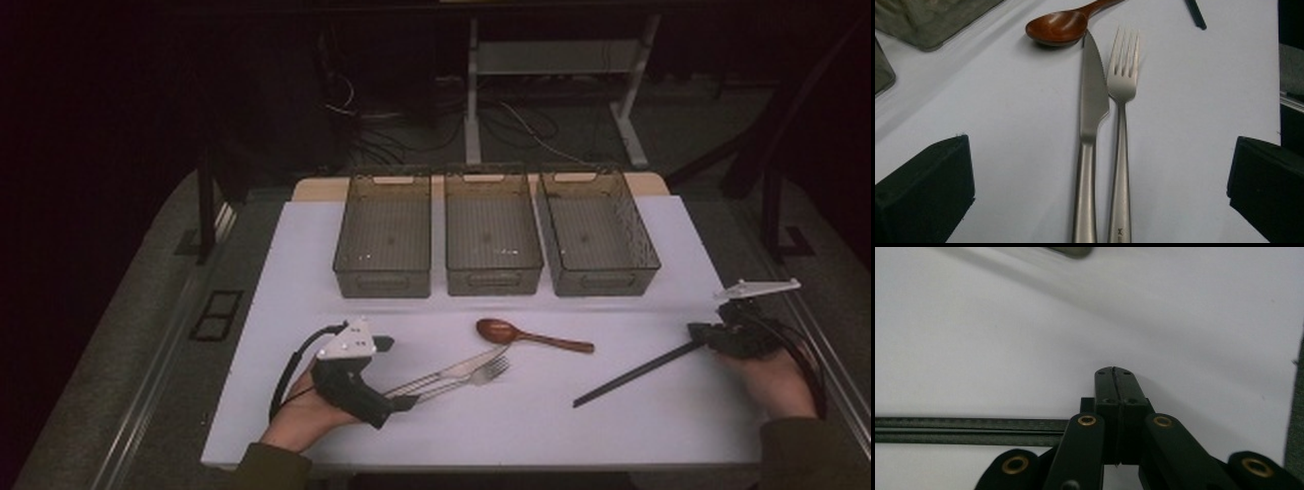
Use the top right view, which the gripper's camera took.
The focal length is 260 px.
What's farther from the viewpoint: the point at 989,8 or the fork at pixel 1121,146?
point at 989,8
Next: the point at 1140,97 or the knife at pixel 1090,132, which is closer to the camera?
knife at pixel 1090,132
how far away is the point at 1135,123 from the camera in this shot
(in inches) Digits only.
7.4
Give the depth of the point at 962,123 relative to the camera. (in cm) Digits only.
16.8
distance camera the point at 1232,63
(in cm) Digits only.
24.9
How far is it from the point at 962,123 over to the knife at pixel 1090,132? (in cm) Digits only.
8.4
